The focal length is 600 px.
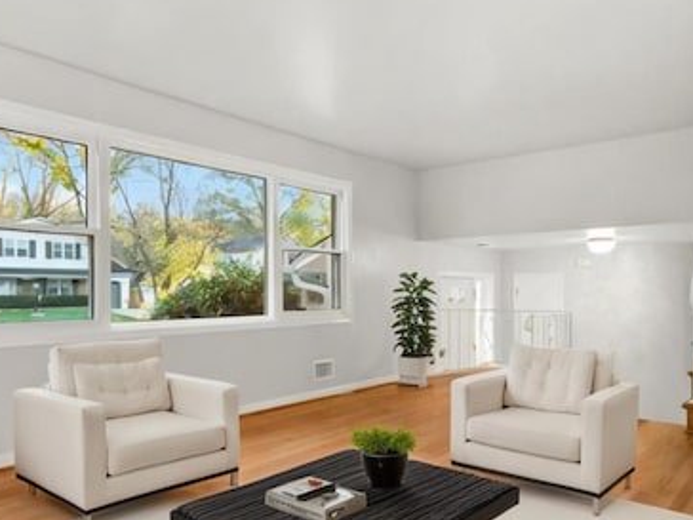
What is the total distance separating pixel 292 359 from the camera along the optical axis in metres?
6.17

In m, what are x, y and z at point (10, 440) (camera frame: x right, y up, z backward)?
(-2.25, -1.22, -4.06)

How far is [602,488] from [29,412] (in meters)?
3.13

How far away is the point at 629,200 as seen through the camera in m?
6.29

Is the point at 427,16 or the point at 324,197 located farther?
the point at 324,197

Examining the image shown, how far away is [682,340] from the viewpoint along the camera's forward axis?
8.18 meters

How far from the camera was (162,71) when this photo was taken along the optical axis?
15.1 ft

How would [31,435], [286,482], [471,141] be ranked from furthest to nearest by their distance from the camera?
1. [471,141]
2. [31,435]
3. [286,482]

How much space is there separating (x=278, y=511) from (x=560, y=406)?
6.93 ft

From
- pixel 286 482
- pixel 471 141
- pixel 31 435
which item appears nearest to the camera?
pixel 286 482

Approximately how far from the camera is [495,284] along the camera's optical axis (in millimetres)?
9844

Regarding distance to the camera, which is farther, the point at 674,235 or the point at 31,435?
the point at 674,235

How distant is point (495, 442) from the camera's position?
3460mm

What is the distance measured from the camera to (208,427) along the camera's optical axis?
343cm

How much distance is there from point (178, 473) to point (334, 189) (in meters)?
4.20

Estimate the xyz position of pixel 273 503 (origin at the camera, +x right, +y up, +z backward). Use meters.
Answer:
(-0.28, -0.94, -2.28)

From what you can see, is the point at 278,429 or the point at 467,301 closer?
the point at 278,429

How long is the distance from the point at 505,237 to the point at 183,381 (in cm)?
489

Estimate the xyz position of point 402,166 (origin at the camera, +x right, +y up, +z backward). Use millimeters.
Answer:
(740, 1195, -7800)

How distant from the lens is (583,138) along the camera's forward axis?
637 centimetres

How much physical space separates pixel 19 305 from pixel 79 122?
1403mm

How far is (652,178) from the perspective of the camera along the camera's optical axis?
6163 millimetres

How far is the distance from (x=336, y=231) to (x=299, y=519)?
4987 millimetres
